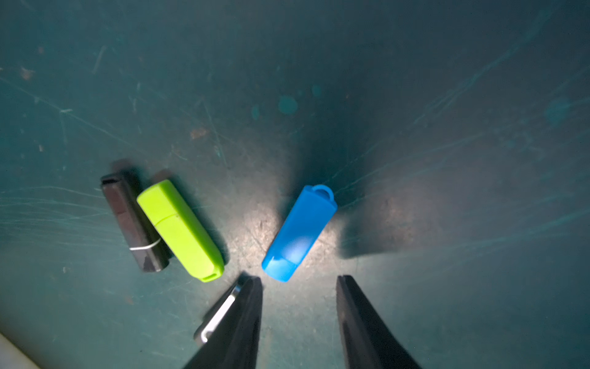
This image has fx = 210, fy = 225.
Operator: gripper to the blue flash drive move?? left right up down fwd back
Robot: The move is 0.2 centimeters right, 2.1 centimeters up and 1.6 centimeters forward.
